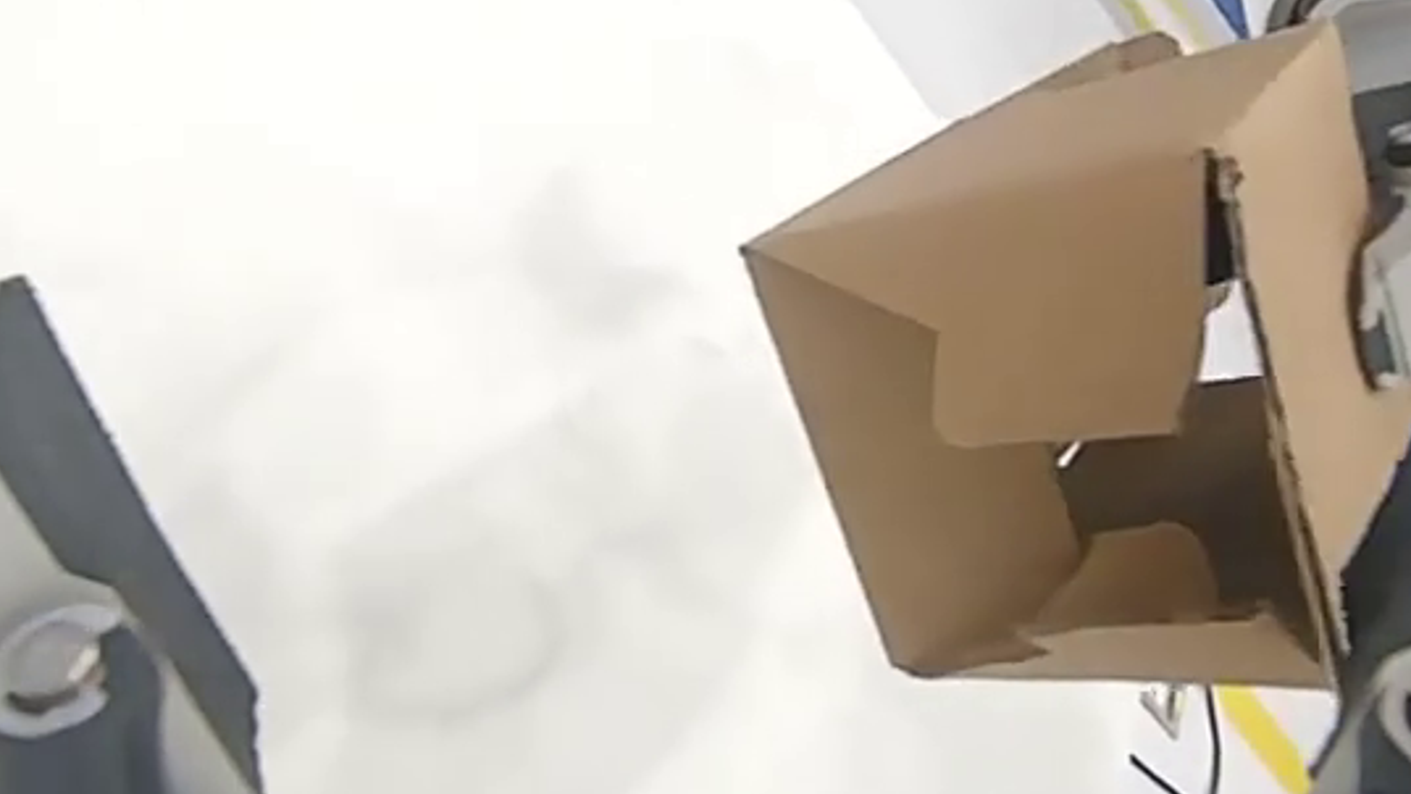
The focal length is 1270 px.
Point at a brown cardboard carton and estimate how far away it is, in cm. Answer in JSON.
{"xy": [991, 324], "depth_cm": 17.4}
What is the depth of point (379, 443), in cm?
34.0
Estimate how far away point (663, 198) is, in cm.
47.5
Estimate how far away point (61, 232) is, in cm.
29.8
